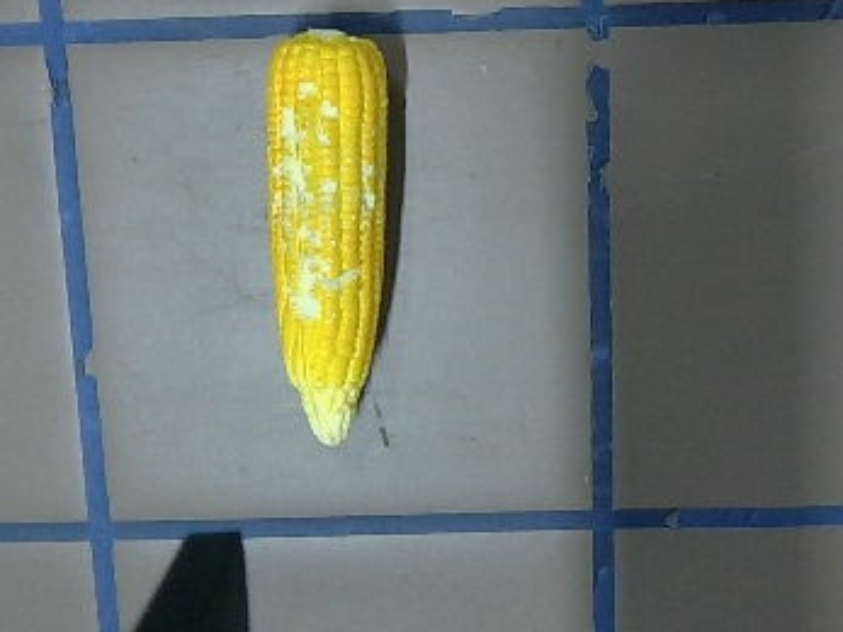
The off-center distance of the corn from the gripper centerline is 3.2 in to the left.
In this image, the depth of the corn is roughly 17.8 in.
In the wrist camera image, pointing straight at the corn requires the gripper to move up.
